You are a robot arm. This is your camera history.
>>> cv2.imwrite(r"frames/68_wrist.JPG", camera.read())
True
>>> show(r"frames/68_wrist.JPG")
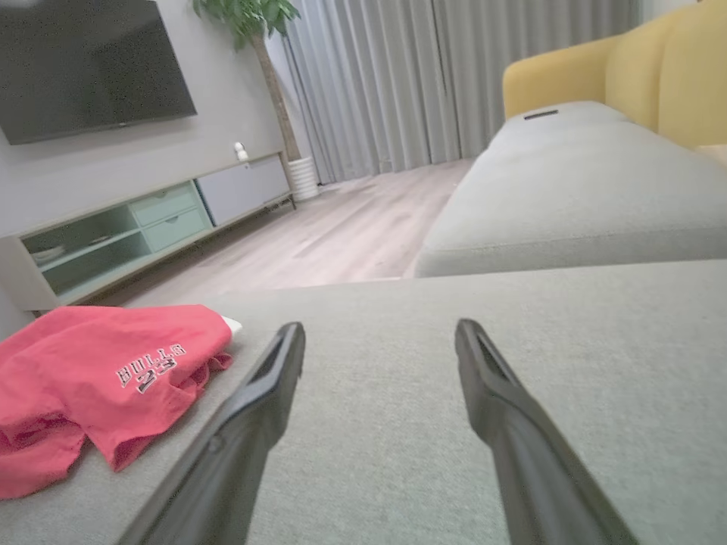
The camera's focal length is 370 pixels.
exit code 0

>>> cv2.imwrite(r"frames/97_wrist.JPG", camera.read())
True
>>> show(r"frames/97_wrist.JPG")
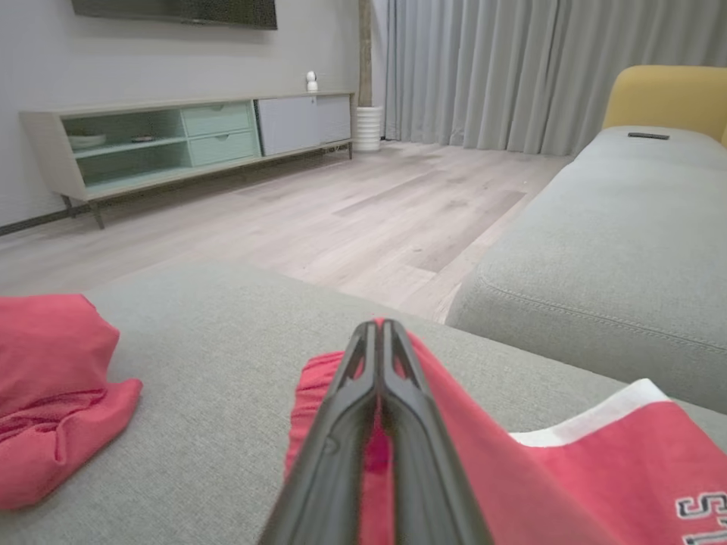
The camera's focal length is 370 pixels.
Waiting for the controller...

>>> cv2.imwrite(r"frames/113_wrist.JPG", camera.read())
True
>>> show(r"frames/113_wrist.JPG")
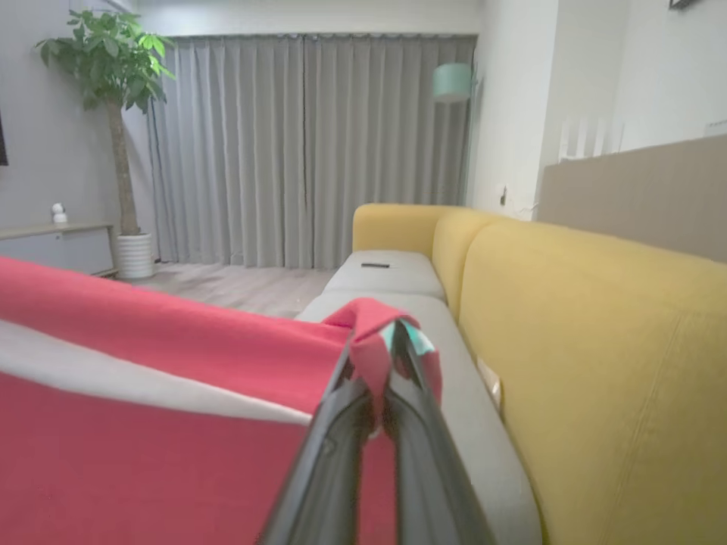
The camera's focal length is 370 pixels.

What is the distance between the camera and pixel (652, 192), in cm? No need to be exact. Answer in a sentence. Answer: The camera depth at pixel (652, 192) is 86 cm.
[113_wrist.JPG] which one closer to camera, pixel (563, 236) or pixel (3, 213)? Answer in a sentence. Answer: Looking at pixel (563, 236) and pixel (3, 213), the camera sits closer to pixel (563, 236).
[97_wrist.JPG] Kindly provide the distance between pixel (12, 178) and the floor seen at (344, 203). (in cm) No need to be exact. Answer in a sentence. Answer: distance from pixel (12, 178) to the floor seen at (344, 203) is roughly 150 cm
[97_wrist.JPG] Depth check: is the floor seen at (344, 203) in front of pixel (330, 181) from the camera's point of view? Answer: Yes.
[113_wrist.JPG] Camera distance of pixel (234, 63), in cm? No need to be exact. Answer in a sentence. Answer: The camera is separated from pixel (234, 63) by 351 cm.
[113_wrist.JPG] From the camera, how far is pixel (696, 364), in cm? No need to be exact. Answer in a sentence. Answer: Pixel (696, 364) has a depth from the camera of 37 cm.
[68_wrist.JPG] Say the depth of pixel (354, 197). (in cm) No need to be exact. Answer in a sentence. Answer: The estimated depth of pixel (354, 197) from the camera is 319 cm.
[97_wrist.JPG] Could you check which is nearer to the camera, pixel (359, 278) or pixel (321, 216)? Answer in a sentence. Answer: Of pixel (359, 278) and pixel (321, 216), the lower depth value goes to pixel (359, 278).
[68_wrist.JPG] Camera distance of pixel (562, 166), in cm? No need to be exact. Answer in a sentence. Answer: Relative to the camera, pixel (562, 166) sits at a depth of 81 cm.
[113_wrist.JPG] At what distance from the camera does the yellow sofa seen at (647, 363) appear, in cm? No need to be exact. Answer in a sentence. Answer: The yellow sofa seen at (647, 363) is at a depth of 40 cm.
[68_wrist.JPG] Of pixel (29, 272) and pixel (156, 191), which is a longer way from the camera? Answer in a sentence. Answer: Checking pixel (29, 272) against pixel (156, 191), the farther from the camera turns out to be pixel (156, 191).
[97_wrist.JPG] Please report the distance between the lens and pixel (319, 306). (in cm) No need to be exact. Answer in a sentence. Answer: The estimated depth of pixel (319, 306) from the camera is 41 cm.
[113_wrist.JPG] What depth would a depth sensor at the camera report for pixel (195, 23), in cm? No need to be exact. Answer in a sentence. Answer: Relative to the camera, pixel (195, 23) sits at a depth of 339 cm.
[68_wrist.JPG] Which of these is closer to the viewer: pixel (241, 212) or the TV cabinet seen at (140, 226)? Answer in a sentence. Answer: Of the two, pixel (241, 212) and the TV cabinet seen at (140, 226), the one nearest the camera is the TV cabinet seen at (140, 226).
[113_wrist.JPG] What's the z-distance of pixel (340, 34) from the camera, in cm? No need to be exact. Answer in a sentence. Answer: Pixel (340, 34) appears at a camera distance of 337 cm.
